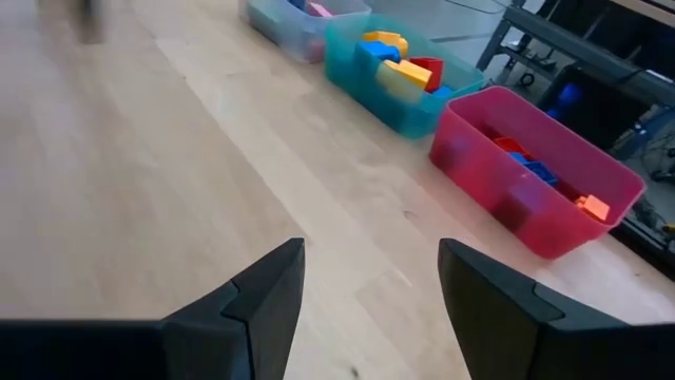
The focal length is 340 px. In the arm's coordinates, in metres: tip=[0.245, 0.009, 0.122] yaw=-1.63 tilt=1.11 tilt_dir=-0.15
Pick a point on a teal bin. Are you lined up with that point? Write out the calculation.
Teal bin: at (363, 78)
Where the gripper would land if lowered vertically: (316, 372)
Offset right in the image ≈ 0.037 m
Offset up in the image ≈ 0.319 m
Image right, in the arm's axes = (cos(yaw), sin(yaw)) = (cos(-1.63), sin(-1.63)) = (-0.059, -0.998)
Image up, in the arm's axes = (-sin(yaw), cos(yaw)) = (0.998, -0.059)
Move = offset right × image right + offset up × image up = 0.037 × (-0.059, -0.998) + 0.319 × (0.998, -0.059) = (0.316, -0.056) m
Target = tip + move = (0.245, 0.009) + (0.316, -0.056) = (0.561, -0.047) m
Distance to move = √(0.316² + (-0.056)²) = 0.321 m
Lined up (within 0.02 m)? 0.321 ≥ 0.02, so no
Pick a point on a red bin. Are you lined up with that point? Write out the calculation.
Red bin: at (496, 173)
Where the gripper would land if lowered vertically: (316, 372)
Offset right in the image ≈ 0.160 m
Offset up in the image ≈ 0.173 m
Image right, in the arm's axes = (cos(yaw), sin(yaw)) = (cos(-1.63), sin(-1.63)) = (-0.059, -0.998)
Image up, in the arm's axes = (-sin(yaw), cos(yaw)) = (0.998, -0.059)
Move = offset right × image right + offset up × image up = 0.160 × (-0.059, -0.998) + 0.173 × (0.998, -0.059) = (0.163, -0.170) m
Target = tip + move = (0.245, 0.009) + (0.163, -0.170) = (0.408, -0.161) m
Distance to move = √(0.163² + (-0.170)²) = 0.236 m
Lined up (within 0.02 m)? 0.236 ≥ 0.02, so no
